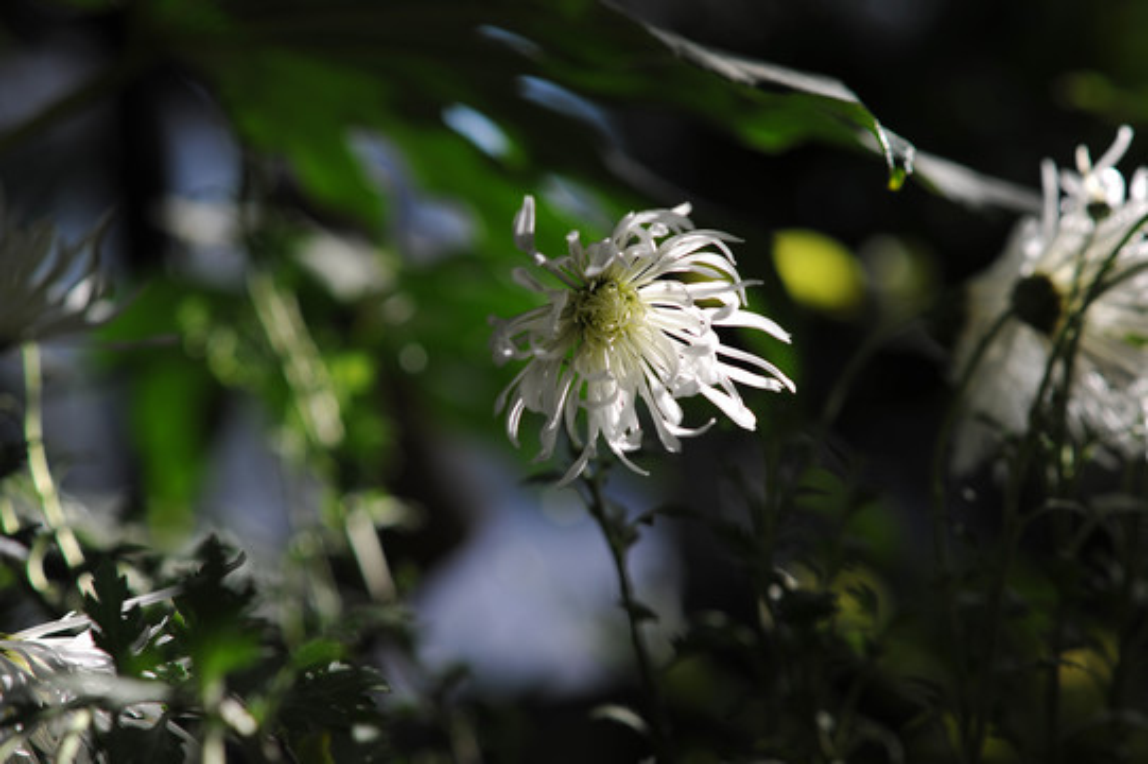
(1) From this photo, how wide is the clump of white petals @ (631, 336)? I need it in cm.
Solution: 7.5
(2) From this photo, how wide is the yellow flower center @ (605, 310)? I need it in cm.
Solution: 1.9
(3) need distance the clump of white petals @ (631, 336) to the flower stem @ (43, 459)
I need it in cm.
Solution: 21.1
(4) Is the clump of white petals @ (631, 336) or is the flower stem @ (43, 459) the farther one from the camera?
Solution: flower stem
(5) What's the range from the camera to the yellow flower center @ (605, 310)? I need it in cm.
Solution: 40.4
